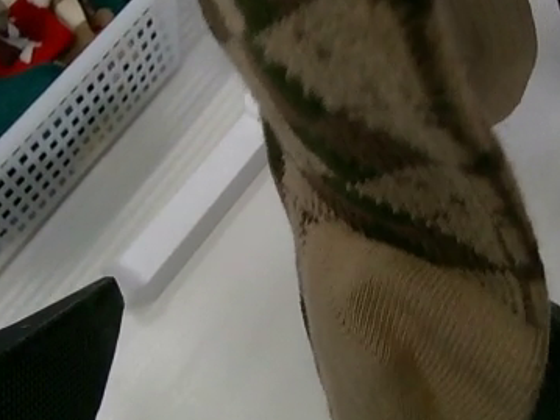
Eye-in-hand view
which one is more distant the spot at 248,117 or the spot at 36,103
Given the spot at 248,117 and the spot at 36,103, the farther one from the lens is the spot at 248,117.

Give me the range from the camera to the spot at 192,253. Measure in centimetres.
Relative to the camera, the spot at 192,253 sits at a depth of 41.2 cm.

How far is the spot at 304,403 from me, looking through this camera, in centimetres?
Looking through the camera, the spot at 304,403 is about 35.0 cm away.

